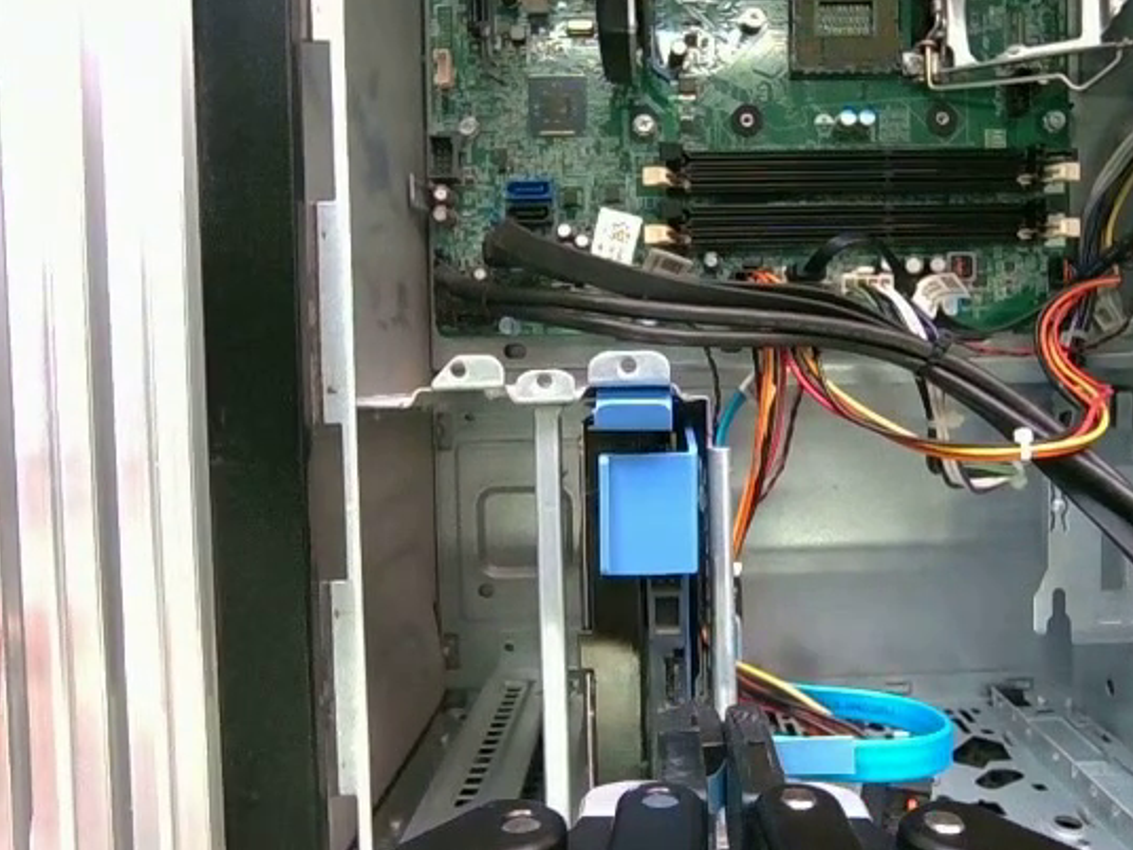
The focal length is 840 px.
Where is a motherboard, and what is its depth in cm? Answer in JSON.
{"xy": [677, 81], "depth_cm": 31.6}
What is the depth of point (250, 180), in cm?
16.0
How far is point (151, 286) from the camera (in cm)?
33.1
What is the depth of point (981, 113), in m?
0.319
